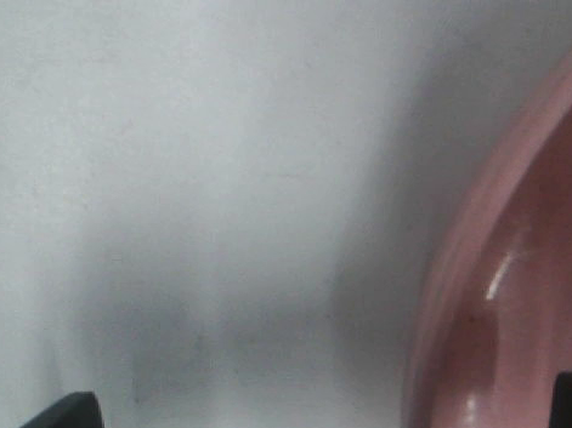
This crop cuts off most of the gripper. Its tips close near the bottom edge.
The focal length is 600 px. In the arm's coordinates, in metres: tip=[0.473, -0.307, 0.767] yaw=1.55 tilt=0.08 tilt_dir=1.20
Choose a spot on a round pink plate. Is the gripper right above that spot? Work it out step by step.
Round pink plate: pixel (559, 365)
Spot straight below the gripper: (312, 395)
Gap right in the image ≈ 0.054 m
Gap up in the image ≈ 0.006 m
Image right, in the arm's axes = (cos(yaw), sin(yaw)) = (cos(1.55), sin(1.55)) = (0.021, 1.000)
Image up, in the arm's axes = (-sin(yaw), cos(yaw)) = (-1.000, 0.021)
Move = gap right × image right + gap up × image up = 0.054 × (0.021, 1.000) + 0.006 × (-1.000, 0.021) = (-0.005, 0.054) m
New position = tip + move = (0.473, -0.307) + (-0.005, 0.054) = (0.468, -0.253) m
Distance to move = √((-0.005)² + 0.054²) = 0.054 m
Lined up (within 0.02 m)? 0.054 ≥ 0.02, so no
